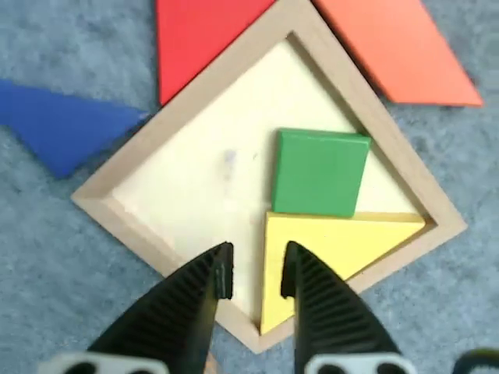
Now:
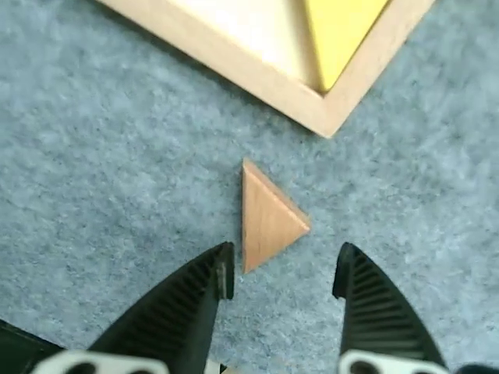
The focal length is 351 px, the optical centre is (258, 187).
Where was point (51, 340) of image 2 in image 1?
out of view
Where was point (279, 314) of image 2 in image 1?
out of view
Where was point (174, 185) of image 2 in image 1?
hidden
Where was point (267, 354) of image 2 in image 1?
out of view
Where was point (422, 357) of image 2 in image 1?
on the gripper
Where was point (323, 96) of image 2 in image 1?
[258, 335]
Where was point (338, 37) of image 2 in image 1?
[273, 314]
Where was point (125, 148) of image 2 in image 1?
hidden
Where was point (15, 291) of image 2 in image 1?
out of view
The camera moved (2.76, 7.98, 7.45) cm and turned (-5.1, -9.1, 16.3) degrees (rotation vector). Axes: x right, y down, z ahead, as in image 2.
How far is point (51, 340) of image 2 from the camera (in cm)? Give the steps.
Match in image 1: out of view, so can't triangulate
Estimated depth ≈ 17.0 cm
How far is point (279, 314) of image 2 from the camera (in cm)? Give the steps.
Match in image 1: out of view, so can't triangulate
Estimated depth ≈ 15.8 cm
